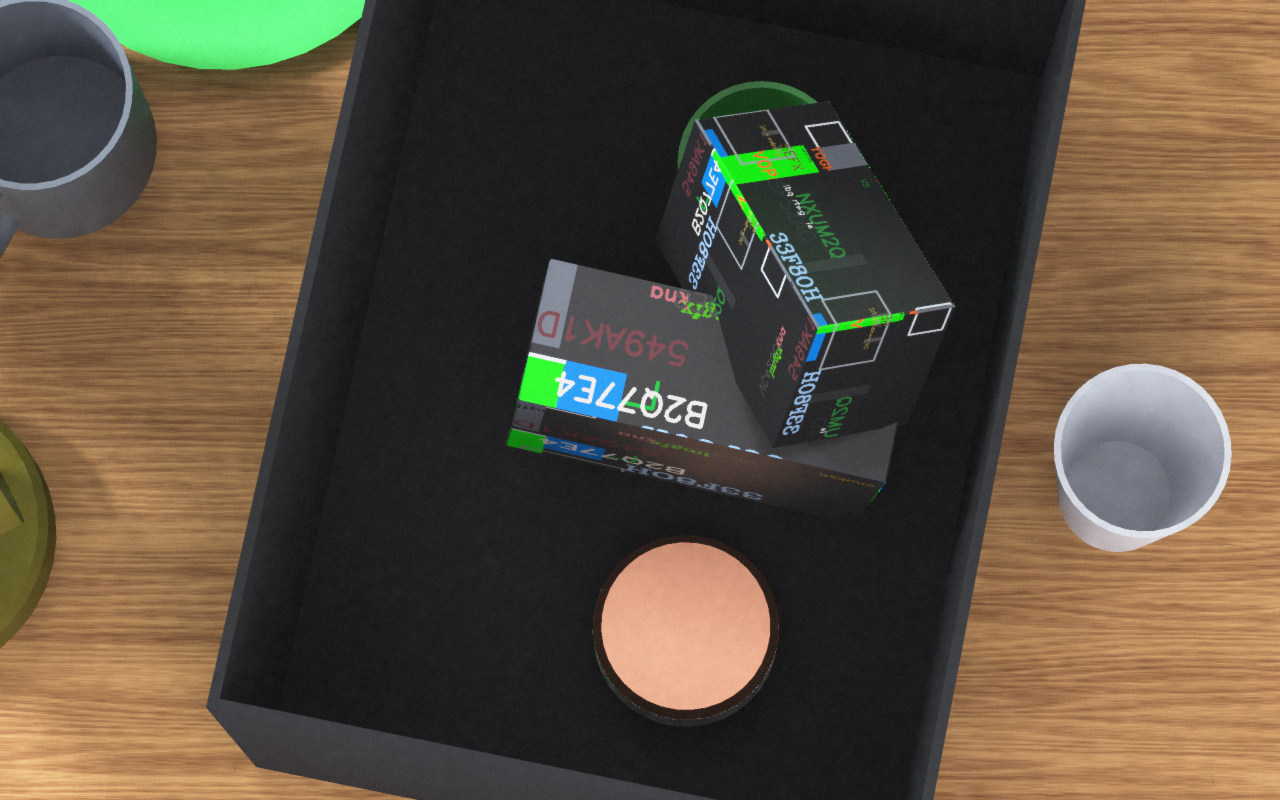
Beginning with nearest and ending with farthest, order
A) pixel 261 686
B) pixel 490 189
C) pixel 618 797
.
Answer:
1. pixel 618 797
2. pixel 261 686
3. pixel 490 189

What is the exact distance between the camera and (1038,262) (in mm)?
2015

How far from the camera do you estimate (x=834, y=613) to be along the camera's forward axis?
6.497 feet

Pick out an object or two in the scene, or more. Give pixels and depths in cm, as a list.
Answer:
- can (685, 630): 194.4 cm

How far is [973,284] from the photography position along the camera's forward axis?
2010 millimetres

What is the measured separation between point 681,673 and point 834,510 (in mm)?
104

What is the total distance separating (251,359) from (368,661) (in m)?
0.15

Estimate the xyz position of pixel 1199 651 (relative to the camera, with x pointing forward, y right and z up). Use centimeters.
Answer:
(197.9, 25.9, -11.7)

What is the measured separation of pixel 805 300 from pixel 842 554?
0.24 m

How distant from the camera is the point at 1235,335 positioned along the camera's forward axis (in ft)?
6.59

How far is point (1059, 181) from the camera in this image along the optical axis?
202.3cm

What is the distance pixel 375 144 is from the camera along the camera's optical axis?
1.91 m

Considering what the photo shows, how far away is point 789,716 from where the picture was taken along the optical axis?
1971 millimetres

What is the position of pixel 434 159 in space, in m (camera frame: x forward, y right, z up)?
(2.024, -0.097, 0.114)

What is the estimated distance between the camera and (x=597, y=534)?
1.99 m

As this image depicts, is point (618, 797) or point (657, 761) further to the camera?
point (657, 761)

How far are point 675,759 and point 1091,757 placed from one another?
0.19 metres

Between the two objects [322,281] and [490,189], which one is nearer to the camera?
[322,281]
